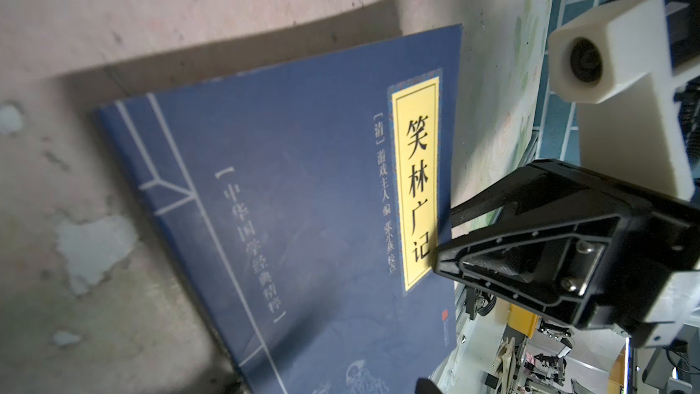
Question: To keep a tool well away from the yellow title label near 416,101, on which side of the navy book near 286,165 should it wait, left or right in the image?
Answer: left

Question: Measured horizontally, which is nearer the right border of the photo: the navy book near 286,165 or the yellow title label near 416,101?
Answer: the yellow title label

